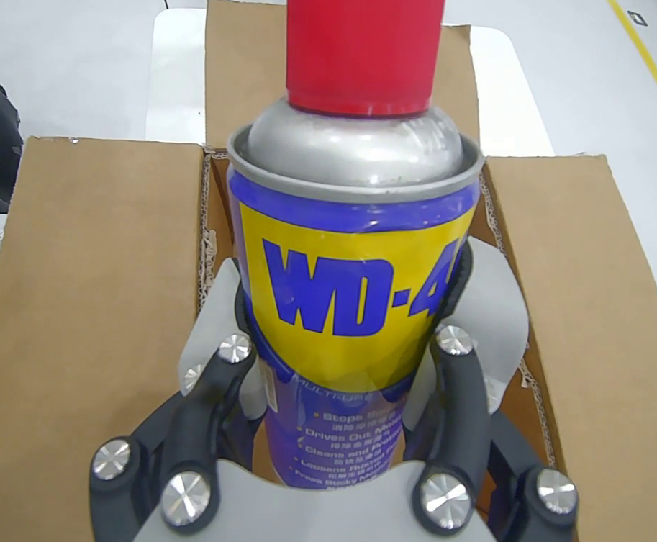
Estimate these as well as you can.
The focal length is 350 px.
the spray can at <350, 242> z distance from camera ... 7.1 centimeters
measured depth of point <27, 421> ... 18.2 centimeters
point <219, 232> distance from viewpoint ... 26.3 centimeters
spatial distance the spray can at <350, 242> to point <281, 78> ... 24.8 centimeters
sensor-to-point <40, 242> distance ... 21.0 centimeters
